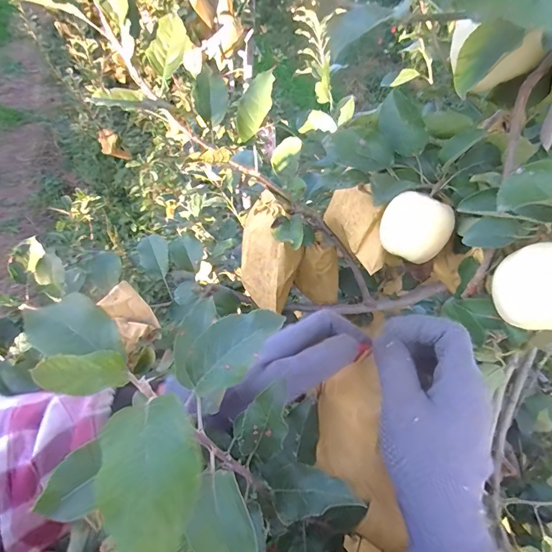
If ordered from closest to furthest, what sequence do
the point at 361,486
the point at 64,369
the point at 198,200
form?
the point at 64,369 < the point at 361,486 < the point at 198,200

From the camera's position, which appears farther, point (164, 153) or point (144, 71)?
point (164, 153)

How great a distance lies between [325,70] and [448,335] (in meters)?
0.859

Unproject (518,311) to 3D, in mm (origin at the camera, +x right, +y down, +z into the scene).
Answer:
(179, 26, 276)

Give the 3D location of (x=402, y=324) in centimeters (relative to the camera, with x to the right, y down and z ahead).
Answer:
(8.7, 3.3, 25.9)

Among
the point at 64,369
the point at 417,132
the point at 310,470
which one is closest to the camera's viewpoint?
the point at 64,369

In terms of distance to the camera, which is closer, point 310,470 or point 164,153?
point 310,470

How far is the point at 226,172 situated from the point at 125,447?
67.4 centimetres

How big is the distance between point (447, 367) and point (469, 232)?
0.127 metres

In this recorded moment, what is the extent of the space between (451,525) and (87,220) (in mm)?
1038

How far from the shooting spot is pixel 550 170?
0.713 ft

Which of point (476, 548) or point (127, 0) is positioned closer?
point (476, 548)

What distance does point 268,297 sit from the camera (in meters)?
0.442

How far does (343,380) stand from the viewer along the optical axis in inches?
11.14

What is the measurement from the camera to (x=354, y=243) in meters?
0.425

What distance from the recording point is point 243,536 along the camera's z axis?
0.541 feet

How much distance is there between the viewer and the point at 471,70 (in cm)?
27.0

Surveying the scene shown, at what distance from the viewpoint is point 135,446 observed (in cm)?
12.3

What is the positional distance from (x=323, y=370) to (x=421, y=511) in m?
0.094

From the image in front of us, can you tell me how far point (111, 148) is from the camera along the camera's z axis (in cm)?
137.0

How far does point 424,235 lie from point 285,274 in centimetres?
15.6

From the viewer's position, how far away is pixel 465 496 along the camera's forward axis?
0.643ft

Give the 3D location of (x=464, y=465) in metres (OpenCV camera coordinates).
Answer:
(0.102, 0.103, 0.203)
